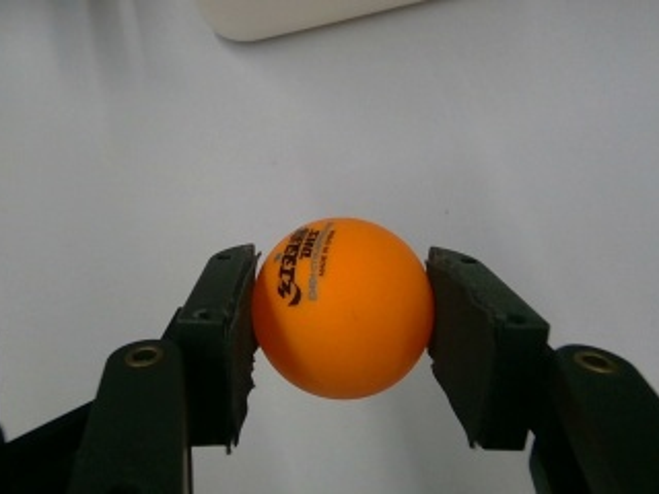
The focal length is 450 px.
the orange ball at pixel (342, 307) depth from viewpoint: 8cm.
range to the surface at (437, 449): 22cm.
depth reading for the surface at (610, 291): 25cm.
